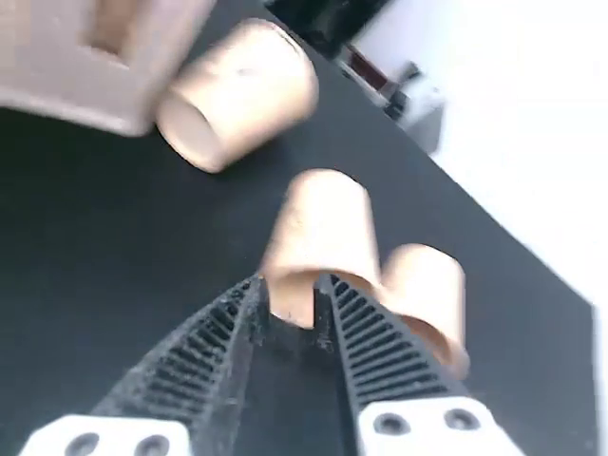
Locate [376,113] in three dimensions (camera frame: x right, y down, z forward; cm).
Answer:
(7.9, -11.0, 43.7)

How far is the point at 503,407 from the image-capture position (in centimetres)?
39.1

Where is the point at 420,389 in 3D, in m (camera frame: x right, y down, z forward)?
(0.025, 0.034, 0.088)

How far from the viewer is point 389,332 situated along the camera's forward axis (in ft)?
0.334

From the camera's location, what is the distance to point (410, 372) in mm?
92

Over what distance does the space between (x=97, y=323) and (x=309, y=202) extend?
13.1 cm

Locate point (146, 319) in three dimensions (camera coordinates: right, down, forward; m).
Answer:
(-0.082, 0.052, 0.233)

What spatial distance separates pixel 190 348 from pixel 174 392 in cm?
1.3

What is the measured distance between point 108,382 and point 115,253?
0.217 feet

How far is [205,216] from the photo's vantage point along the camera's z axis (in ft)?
0.911

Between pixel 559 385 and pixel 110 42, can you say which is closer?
pixel 110 42

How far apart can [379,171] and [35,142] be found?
0.278 meters

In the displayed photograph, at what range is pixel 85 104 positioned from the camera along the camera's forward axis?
0.255m

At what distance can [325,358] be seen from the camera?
0.295 meters

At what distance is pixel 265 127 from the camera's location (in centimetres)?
28.5

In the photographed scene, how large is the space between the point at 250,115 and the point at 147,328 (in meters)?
0.138

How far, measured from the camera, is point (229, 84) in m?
0.255

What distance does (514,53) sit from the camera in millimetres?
1046

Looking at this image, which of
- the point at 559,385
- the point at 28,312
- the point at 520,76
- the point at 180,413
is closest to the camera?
the point at 180,413

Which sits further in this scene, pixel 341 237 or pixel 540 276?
pixel 540 276

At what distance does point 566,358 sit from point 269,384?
0.401 meters

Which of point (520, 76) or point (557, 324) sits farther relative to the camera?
point (520, 76)

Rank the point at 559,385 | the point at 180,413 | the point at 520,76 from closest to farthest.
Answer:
the point at 180,413 < the point at 559,385 < the point at 520,76
